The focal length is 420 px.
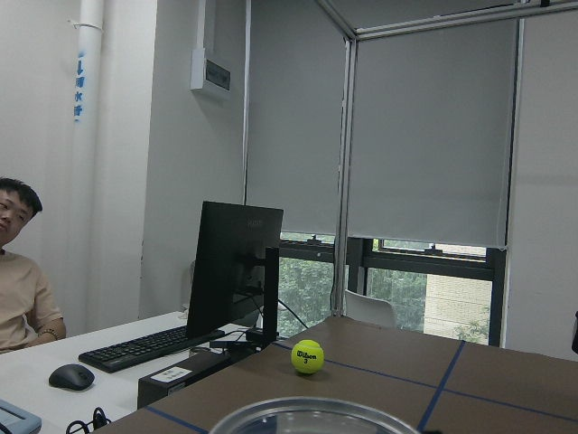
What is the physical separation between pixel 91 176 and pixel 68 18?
3.002ft

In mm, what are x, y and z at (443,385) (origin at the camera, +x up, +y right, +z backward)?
(-338, 314, -850)

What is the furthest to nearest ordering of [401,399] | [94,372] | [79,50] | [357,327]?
[79,50], [357,327], [94,372], [401,399]

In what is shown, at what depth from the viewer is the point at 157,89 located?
228.9 centimetres

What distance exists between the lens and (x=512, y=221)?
2093mm

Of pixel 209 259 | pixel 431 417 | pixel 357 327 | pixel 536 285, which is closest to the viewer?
pixel 431 417

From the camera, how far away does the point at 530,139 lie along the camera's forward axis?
2071 mm

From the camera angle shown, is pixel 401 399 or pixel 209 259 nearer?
pixel 401 399

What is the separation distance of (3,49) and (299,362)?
2259mm

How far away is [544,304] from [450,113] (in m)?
1.13

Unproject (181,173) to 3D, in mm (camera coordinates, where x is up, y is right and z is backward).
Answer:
(269, -632, -2477)

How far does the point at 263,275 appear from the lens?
127.8 cm

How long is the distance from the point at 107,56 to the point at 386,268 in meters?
2.11

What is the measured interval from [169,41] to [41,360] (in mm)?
1854

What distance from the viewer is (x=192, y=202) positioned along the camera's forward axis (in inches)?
100.91

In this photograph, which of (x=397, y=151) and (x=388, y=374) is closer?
(x=388, y=374)

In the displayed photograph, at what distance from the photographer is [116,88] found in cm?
235.8

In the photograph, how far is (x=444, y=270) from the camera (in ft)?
8.41

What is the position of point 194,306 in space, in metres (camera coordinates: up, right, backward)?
(-0.197, -0.213, -0.946)

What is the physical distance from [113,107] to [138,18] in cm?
50.1

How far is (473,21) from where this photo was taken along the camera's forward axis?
46.38 inches

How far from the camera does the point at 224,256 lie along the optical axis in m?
1.04

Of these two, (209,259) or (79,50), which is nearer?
(209,259)
